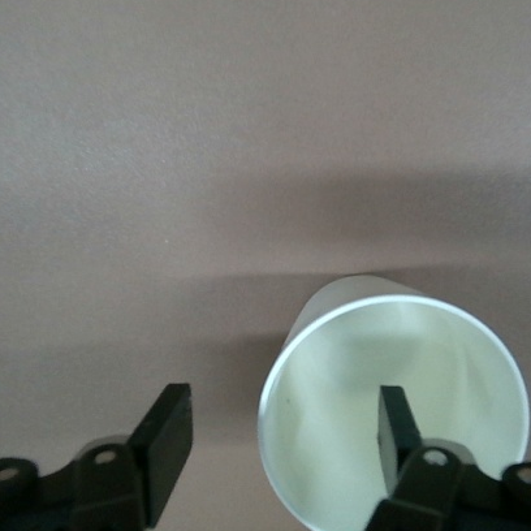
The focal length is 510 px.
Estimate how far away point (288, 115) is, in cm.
21.0
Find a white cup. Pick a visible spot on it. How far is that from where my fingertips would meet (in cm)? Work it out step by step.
Where the fingertips would meet: at (283, 426), depth ~ 16.4 cm
White cup: at (367, 333), depth ~ 22.1 cm
Forward = object depth - fingertip depth = 22.1 - 16.4 = 5.7 cm
Right of the fingertips ~ 3.3 cm
Down from the fingertips ~ -1.9 cm
Straight-line distance = sqrt(forward**2 + right**2 + down**2) = sqrt(5.7**2 + 3.3**2 + (-1.9)**2) = 6.9 cm
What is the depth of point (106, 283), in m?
0.21
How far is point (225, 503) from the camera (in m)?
0.23
